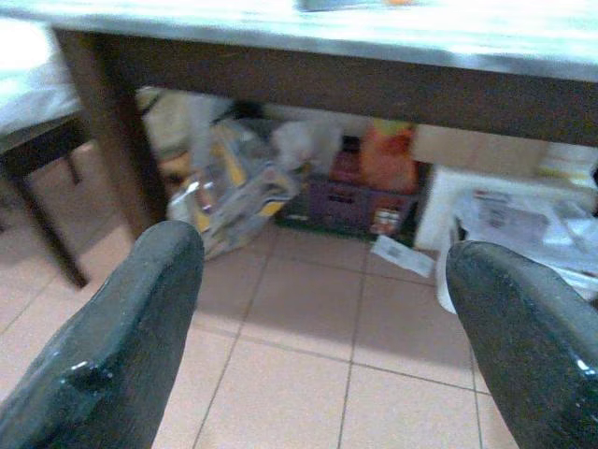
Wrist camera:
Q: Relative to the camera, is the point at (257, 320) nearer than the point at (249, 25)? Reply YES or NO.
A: NO
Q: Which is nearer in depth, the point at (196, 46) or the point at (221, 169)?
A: the point at (196, 46)
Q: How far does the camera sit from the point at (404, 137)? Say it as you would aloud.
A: nine hundred seventy-six millimetres
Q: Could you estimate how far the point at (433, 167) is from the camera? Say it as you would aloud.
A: nine hundred seventy-six millimetres
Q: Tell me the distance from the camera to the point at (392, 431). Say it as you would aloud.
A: seven hundred sixty-eight millimetres
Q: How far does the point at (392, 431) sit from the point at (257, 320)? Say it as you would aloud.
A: three hundred eighty-five millimetres
